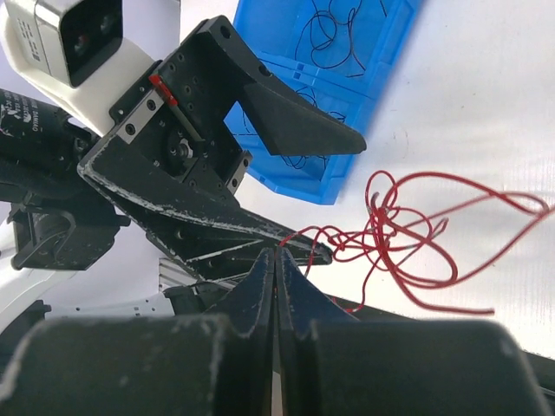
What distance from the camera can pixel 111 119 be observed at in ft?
0.572

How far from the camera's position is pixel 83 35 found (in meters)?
0.151

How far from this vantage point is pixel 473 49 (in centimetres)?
37.4

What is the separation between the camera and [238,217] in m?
0.167

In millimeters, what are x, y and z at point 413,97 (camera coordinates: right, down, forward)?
(169, -145, 423)

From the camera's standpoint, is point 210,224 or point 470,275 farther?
point 470,275

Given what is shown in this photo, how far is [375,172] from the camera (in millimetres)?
458

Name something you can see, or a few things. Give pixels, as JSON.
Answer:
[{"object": "red cables", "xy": [404, 230]}]

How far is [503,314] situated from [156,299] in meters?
0.499

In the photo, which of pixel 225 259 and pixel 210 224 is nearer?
pixel 210 224

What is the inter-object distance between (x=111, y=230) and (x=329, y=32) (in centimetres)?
43.0

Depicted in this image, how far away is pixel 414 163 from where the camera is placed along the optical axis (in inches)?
16.63

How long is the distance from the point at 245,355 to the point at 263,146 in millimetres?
578

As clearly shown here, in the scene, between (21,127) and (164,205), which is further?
(21,127)

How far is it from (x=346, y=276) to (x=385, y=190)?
13.8 centimetres

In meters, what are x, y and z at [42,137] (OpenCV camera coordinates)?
(-0.140, -0.045, 0.199)

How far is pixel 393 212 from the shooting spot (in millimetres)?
444

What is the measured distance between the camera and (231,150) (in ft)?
0.807
